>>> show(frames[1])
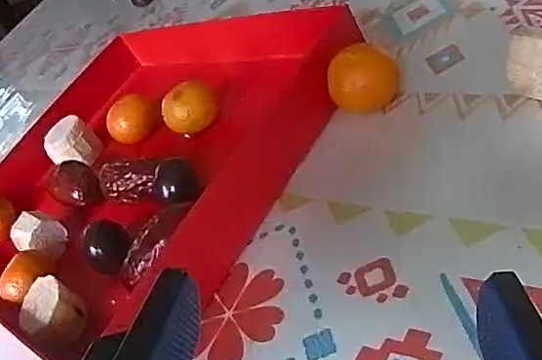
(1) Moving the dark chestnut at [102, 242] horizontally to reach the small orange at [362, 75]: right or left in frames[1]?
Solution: right
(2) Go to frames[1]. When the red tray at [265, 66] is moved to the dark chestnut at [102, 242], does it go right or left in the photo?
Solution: left
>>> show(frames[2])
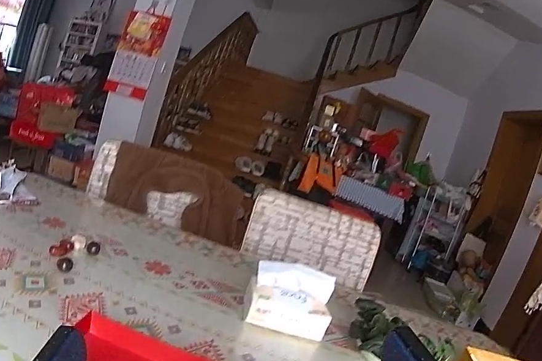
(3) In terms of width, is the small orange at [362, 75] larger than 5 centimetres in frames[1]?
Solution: no
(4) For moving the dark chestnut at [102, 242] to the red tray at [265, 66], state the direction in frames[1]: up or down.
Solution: up
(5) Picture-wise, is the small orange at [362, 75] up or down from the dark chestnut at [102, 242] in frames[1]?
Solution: up
